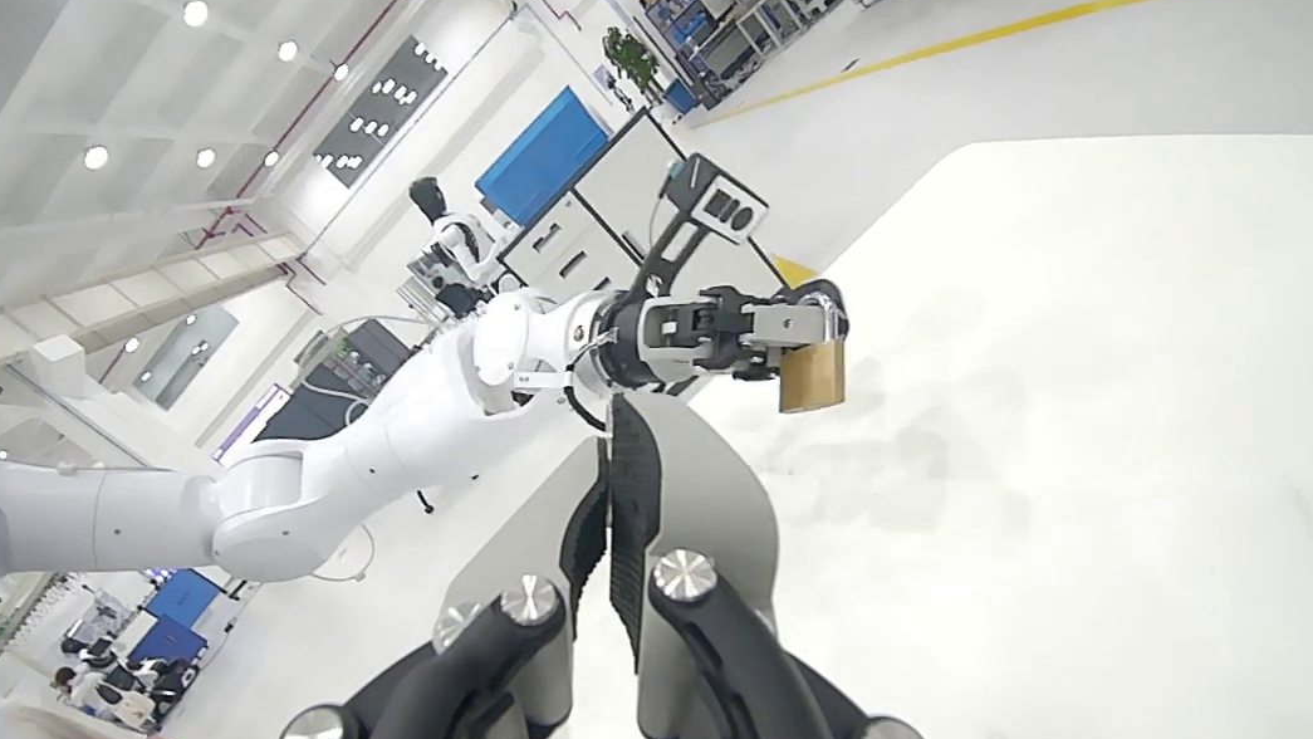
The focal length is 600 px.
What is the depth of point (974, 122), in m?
2.265
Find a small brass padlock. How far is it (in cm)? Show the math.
Location: (812, 370)
Opposite edges: (779, 376), (844, 376)
Apparent size = 844 - 779 = 65 px
Actual size ~ 3.5 cm
Distance from the camera = focal length * actual size / apparent size = 600 * 3.5 / 65 = 32.3 cm
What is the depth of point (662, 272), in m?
0.432
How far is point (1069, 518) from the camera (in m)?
0.273
